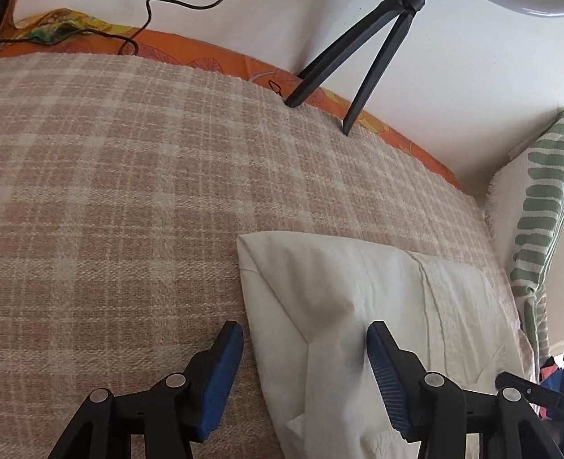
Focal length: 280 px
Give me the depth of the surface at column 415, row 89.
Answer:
35.8 cm.
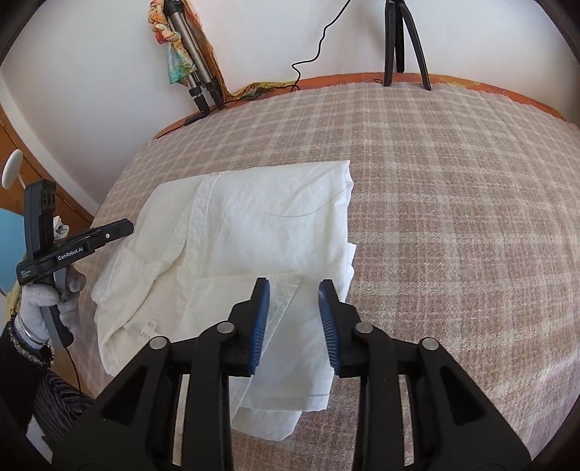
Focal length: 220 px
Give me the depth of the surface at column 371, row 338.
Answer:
6.9 cm.
